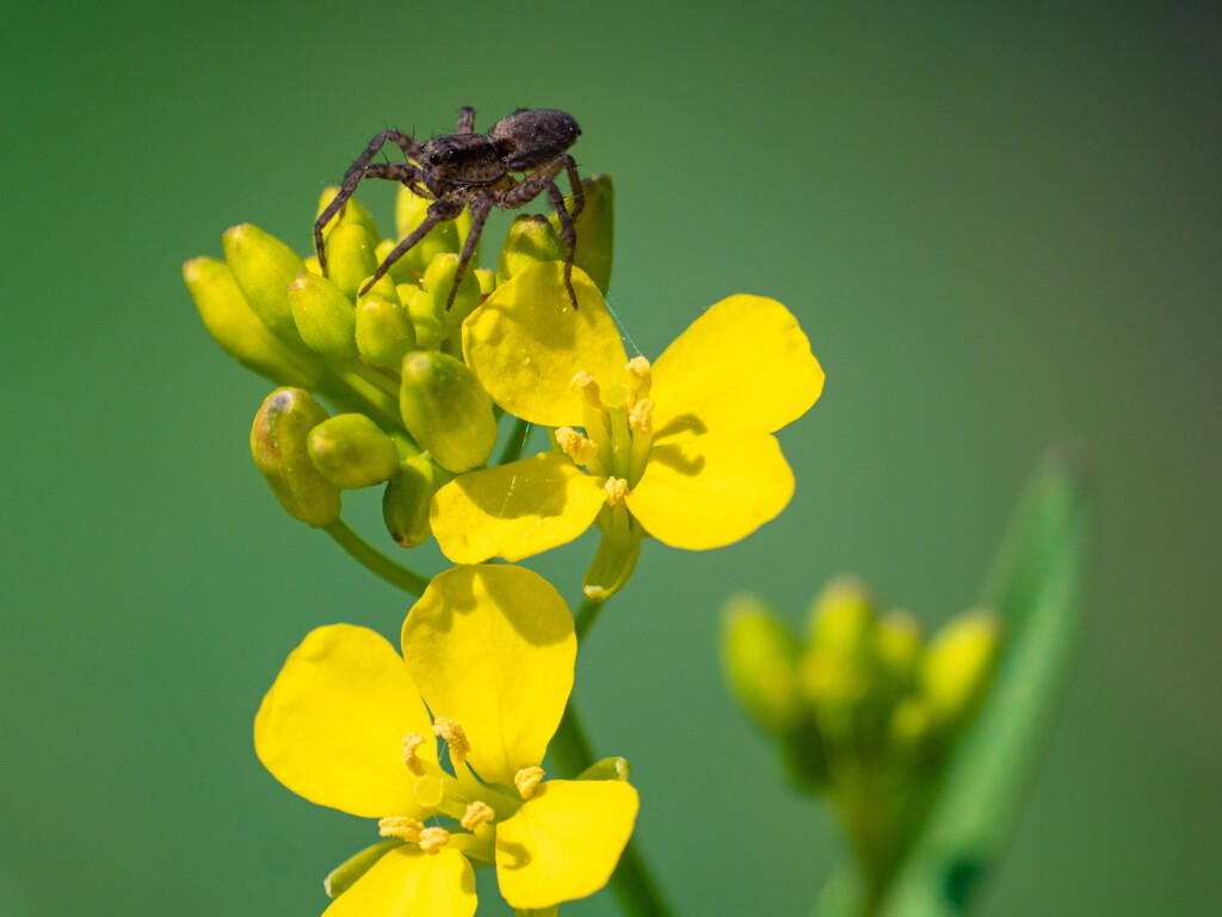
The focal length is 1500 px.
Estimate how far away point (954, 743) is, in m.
0.063
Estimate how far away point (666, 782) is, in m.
0.082
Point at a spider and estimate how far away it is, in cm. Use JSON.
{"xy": [473, 179], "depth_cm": 5.3}
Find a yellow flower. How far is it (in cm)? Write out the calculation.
Position in the image: (628, 426)
Opposite edges: (438, 493), (819, 391)
Apparent size = √((819 − 438)² + (493 − 391)²) = 394 px
True size ≈ 1.3 cm
Depth = focal length × true size ÷ apparent size = 1500 × 1.3 ÷ 394 = 4.9 cm
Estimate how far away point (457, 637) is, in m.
0.045
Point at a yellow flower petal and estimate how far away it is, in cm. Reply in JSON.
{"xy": [494, 660], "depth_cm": 4.5}
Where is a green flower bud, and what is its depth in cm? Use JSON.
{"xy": [761, 663], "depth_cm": 6.3}
